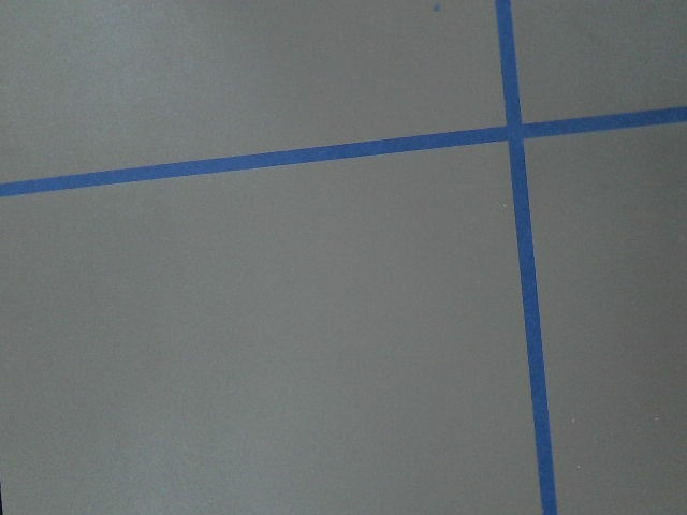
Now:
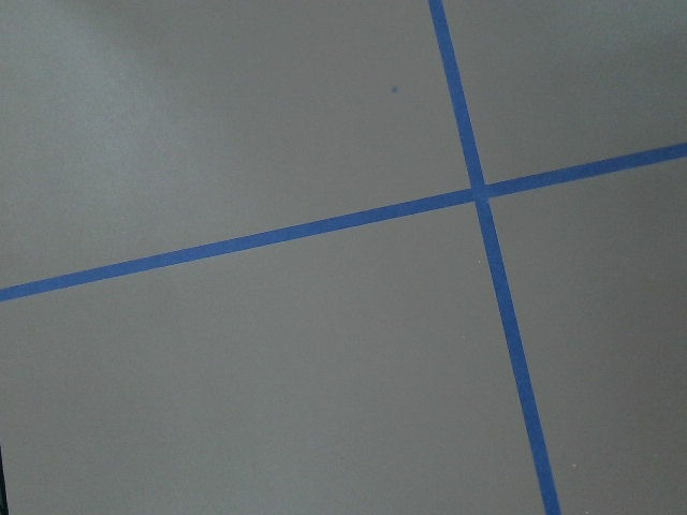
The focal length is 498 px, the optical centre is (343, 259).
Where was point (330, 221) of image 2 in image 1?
[351, 146]
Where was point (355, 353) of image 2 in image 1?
[364, 287]
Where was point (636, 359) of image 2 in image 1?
[652, 322]
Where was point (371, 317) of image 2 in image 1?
[385, 252]
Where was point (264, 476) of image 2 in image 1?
[258, 402]
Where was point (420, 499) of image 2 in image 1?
[413, 438]
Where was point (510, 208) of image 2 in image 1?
[545, 152]
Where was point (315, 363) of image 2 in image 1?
[320, 293]
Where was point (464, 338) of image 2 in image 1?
[478, 283]
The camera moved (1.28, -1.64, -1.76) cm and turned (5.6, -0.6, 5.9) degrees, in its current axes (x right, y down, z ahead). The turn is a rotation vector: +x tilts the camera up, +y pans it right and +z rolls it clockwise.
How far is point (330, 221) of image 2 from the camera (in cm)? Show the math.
Same point in image 1: (351, 146)
Lens distortion: small
Corrected for the turn = (351, 146) rotated by (-5.6, 0.6, -5.9) degrees = (347, 196)
Shift in y = 196 - 221 = -25 px
Pixels from centre = 196 - 259 = -63 px
Depth = (focal length * move down - pixels from centre * move ahead) / shift = (498 * (-1.64) - (-63) * (-1.76)) / (-25) = (-816.72 - 110.88) / (-25) = -927.6 / (-25) = 37.1 cm
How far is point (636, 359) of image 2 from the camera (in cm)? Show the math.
Same point in image 1: (652, 322)
Lens distortion: small
Corrected for the turn = (652, 322) rotated by (-5.6, 0.6, -5.9) degrees = (671, 339)
Shift in x = 671 - 636 = 35 px
Pixels from centre = 671 - 343 = 328 px
Depth = (focal length * move right - pixels from centre * move ahead) / shift = (498 * 1.28 - 328 * (-1.76)) / 35 = (637.44 - (-577.28)) / 35 = 1214.72 / 35 = 34.7 cm
